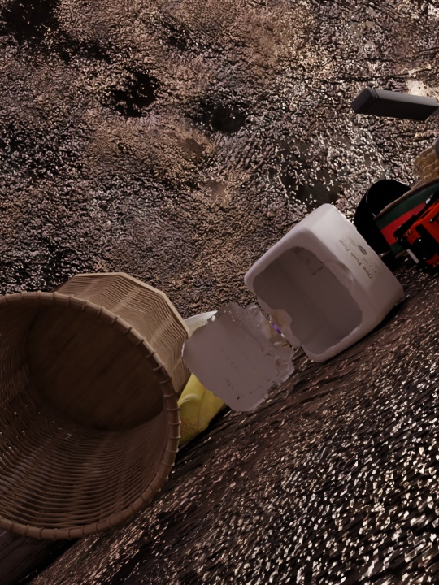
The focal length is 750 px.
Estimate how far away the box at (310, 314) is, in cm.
64.6
